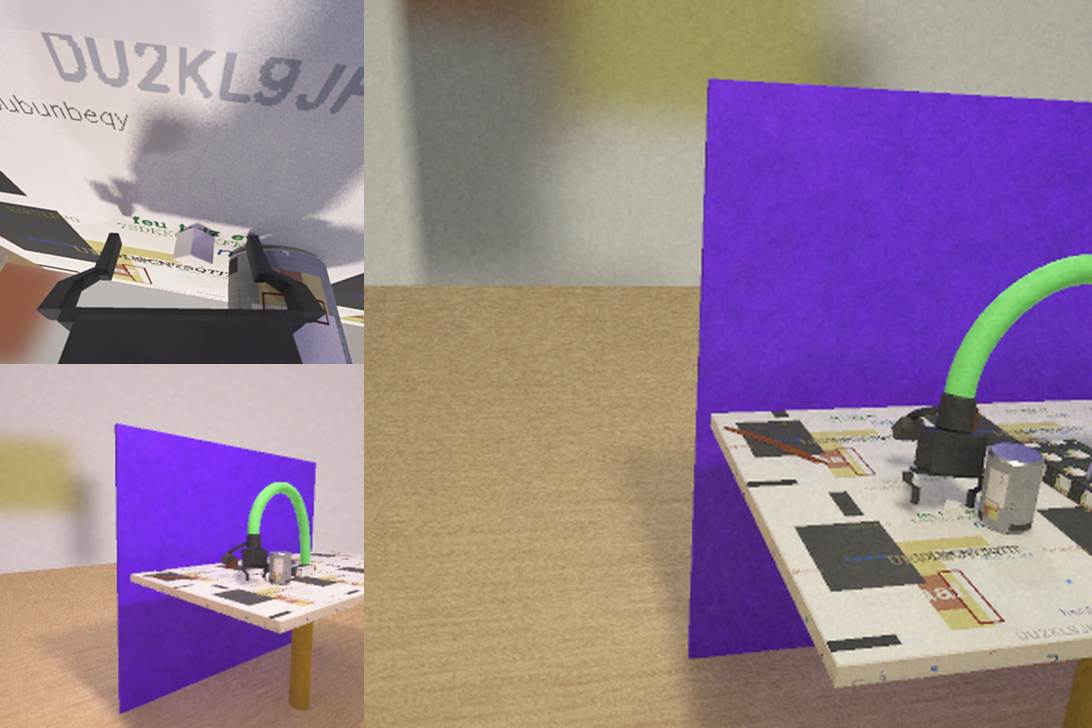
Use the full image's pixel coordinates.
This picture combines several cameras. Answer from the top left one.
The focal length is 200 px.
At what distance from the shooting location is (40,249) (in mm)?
268

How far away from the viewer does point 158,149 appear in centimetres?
8.7

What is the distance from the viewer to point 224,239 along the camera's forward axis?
0.15m

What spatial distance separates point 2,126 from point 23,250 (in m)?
0.27

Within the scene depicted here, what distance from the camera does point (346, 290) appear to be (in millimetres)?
196

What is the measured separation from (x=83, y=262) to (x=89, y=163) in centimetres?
24.7

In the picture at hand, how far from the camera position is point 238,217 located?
0.394 feet

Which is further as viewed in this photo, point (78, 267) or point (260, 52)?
point (78, 267)

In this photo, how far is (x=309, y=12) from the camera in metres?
0.04

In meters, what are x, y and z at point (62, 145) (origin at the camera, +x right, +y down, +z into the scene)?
(-0.057, -0.018, 0.096)

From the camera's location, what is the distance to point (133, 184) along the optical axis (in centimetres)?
11.1

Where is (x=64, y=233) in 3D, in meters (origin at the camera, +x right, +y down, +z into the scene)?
(-0.116, 0.051, 0.199)

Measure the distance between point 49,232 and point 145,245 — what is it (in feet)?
0.33

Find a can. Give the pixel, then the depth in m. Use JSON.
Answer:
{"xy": [306, 270], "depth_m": 0.127}

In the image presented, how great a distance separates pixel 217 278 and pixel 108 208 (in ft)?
0.56

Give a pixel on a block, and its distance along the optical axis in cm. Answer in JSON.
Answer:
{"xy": [194, 248], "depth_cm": 13.1}

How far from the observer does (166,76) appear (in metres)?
0.06
